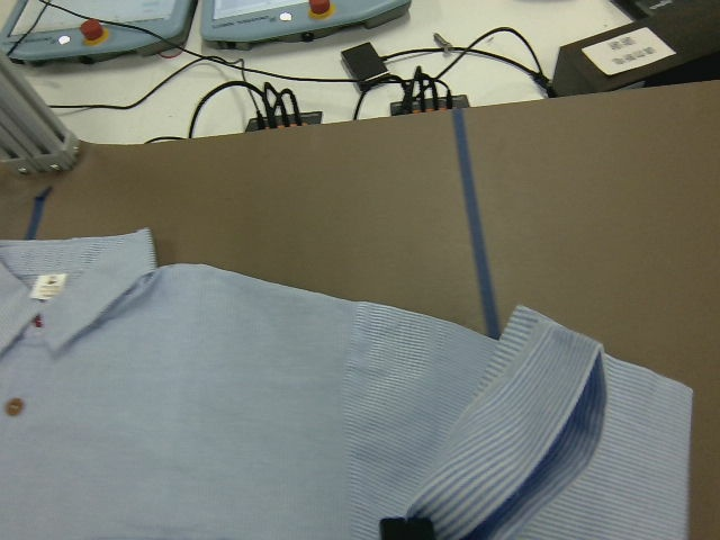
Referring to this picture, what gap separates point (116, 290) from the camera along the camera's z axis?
420mm

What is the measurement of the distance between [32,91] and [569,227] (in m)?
0.467

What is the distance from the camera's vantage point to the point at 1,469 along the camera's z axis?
36.6 cm

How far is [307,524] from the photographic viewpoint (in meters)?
0.320

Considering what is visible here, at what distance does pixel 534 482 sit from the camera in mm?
184

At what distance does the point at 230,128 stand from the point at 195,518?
0.476 m

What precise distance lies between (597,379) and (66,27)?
86.3 cm

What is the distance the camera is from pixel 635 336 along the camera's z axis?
36.4 cm

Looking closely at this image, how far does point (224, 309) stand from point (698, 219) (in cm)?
37.7

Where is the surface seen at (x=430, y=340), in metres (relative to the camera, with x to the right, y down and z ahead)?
(0.050, 0.053, 0.380)

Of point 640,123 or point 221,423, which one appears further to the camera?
point 640,123

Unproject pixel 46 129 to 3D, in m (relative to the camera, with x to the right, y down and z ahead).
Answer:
(-0.282, -0.124, 0.465)

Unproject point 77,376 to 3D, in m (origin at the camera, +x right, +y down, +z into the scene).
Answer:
(-0.218, 0.083, 0.399)

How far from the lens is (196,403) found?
0.375 meters

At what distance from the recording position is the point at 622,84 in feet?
1.739

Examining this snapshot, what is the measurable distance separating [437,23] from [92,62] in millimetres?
503

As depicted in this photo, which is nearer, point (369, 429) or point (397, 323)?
point (369, 429)

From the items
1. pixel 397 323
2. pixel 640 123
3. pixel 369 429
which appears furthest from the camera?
pixel 640 123

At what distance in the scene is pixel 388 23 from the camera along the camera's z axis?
28.54 inches

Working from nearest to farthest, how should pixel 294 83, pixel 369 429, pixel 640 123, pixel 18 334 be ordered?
1. pixel 369 429
2. pixel 18 334
3. pixel 640 123
4. pixel 294 83

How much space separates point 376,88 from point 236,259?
0.342 metres

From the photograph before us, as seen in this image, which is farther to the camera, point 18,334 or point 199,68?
point 199,68

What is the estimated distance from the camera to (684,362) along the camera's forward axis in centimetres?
35.1
